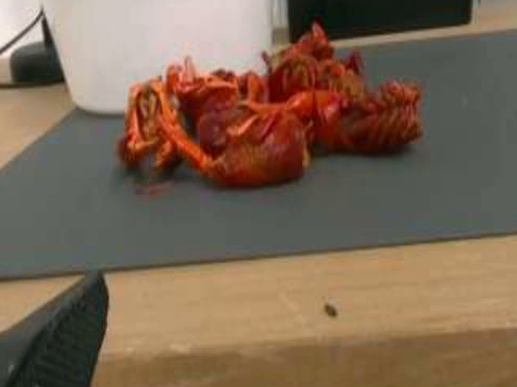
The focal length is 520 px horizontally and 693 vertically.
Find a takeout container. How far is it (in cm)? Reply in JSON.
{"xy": [126, 16], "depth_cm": 39.4}
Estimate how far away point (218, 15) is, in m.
0.409
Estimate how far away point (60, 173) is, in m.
0.333
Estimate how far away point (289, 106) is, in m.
0.301
